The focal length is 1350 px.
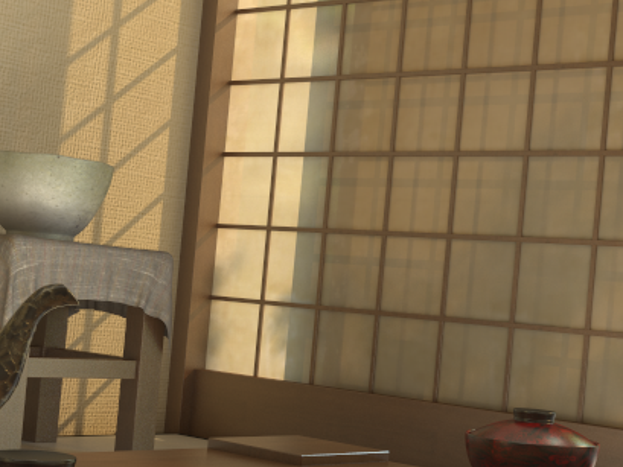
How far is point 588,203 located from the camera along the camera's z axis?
372 cm

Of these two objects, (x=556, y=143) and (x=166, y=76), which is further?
(x=166, y=76)

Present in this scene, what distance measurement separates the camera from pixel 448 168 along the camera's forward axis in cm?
408

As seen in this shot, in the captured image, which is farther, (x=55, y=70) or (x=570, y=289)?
(x=55, y=70)

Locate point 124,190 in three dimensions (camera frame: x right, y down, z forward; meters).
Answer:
(-0.61, -0.14, 4.54)

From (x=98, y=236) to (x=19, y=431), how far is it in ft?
3.60

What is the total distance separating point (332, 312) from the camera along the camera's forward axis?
14.2 feet

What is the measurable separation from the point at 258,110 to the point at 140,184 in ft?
1.55

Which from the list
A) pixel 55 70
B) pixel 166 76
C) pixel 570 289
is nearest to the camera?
pixel 570 289

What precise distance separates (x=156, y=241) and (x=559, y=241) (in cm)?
151

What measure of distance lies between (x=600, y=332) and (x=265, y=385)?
1.26 m

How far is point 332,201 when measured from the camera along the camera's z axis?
4.39 m

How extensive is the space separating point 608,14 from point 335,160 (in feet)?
3.49

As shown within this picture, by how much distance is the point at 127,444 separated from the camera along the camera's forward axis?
3.78 m

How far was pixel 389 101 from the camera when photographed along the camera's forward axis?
14.0 ft

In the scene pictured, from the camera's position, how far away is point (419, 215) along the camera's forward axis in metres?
4.13

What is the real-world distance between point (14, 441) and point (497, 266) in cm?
143

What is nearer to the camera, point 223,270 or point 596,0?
point 596,0

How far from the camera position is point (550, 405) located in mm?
3744

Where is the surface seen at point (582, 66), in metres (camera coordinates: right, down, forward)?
(0.76, -0.47, 3.78)

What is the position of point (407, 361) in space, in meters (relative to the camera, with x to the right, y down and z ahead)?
(0.29, 0.39, 4.11)

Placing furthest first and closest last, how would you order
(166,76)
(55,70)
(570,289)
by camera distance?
(166,76) → (55,70) → (570,289)

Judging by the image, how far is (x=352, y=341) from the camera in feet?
14.0
